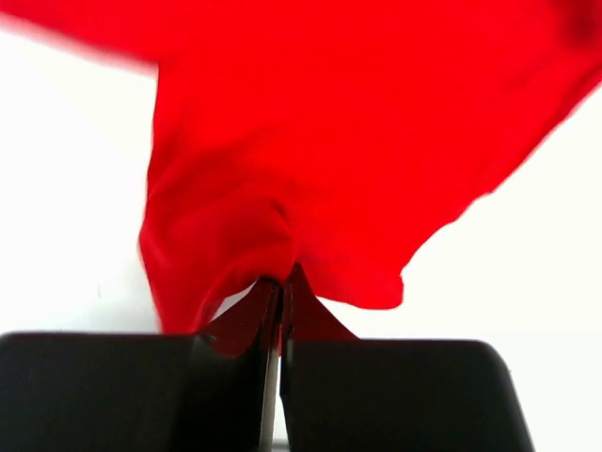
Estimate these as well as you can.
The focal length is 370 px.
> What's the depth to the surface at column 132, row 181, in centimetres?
That's 18.8 centimetres.
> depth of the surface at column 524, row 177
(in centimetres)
It's roughly 23.5 centimetres from the lens.
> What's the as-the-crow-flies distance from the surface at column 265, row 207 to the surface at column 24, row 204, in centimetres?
Around 12.0 centimetres.
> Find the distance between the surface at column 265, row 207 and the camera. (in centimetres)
The surface at column 265, row 207 sits about 19.2 centimetres away.
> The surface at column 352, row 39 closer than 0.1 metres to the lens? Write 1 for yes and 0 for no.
0
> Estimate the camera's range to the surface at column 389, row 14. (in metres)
About 0.183 metres.
